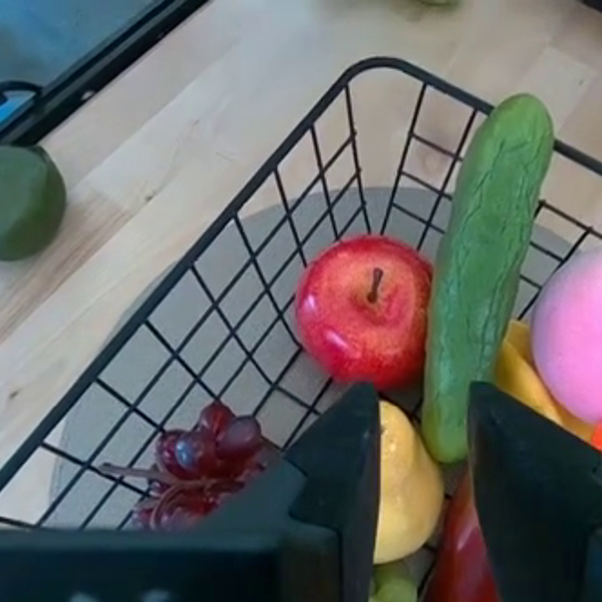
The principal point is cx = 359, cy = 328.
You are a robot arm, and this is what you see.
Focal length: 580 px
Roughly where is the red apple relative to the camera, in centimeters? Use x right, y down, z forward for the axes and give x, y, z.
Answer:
0.5, -2.0, 29.2
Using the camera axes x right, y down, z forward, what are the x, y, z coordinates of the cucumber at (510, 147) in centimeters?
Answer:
6.5, -7.4, 24.3
